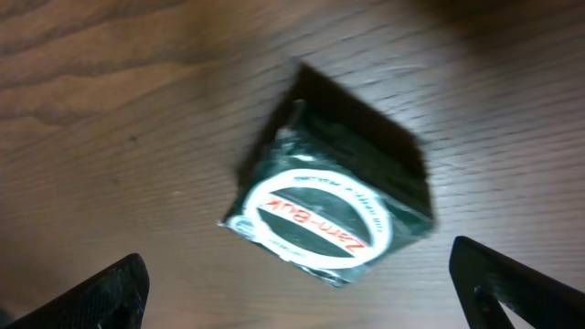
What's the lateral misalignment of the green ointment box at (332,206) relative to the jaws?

right 1.5 centimetres

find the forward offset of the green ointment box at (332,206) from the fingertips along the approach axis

1.7 centimetres

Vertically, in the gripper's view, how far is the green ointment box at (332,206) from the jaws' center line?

up 1.4 centimetres

